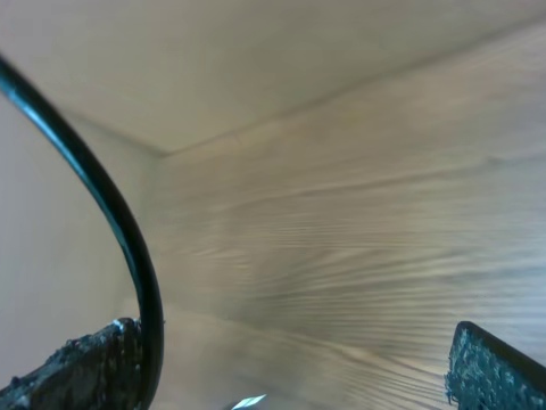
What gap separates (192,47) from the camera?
558 millimetres

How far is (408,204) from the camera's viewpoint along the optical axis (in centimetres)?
43.6

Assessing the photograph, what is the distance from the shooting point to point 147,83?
688 mm

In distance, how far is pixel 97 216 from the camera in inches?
37.92

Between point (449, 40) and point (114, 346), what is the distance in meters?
0.498

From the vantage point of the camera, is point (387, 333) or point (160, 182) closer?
point (387, 333)

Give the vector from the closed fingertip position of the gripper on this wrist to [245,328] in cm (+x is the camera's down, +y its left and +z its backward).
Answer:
(16.3, 5.1, -50.1)

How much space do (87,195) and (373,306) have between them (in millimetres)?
791

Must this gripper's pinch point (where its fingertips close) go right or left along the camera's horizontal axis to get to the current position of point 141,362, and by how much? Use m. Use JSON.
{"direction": "left", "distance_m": 0.039}

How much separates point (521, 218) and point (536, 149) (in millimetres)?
71

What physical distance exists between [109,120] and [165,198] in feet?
0.737

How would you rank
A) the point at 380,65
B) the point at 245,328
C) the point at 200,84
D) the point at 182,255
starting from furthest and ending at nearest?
1. the point at 182,255
2. the point at 200,84
3. the point at 245,328
4. the point at 380,65

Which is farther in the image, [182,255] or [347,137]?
[182,255]

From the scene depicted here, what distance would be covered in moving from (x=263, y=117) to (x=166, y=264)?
1.308ft

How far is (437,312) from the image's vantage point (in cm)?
37.5

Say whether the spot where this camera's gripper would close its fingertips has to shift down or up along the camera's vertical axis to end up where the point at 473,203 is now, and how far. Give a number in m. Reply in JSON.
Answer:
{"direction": "up", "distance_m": 0.036}

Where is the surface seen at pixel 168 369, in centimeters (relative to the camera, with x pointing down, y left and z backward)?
(31.6, 19.8, -72.6)

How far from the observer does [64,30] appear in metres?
0.582

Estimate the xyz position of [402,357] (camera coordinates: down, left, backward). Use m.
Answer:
(0.165, -0.141, -0.390)

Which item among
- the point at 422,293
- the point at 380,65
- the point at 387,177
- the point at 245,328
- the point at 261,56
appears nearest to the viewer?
the point at 422,293

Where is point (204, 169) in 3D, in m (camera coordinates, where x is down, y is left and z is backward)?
(-0.081, 0.154, -0.854)

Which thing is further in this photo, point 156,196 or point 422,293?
point 156,196

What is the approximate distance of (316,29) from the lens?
18.44 inches

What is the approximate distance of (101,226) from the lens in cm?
97.0

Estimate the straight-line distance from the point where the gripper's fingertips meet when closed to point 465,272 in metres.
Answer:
0.333

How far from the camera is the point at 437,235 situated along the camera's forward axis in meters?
0.399

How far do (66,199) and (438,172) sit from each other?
85.3cm
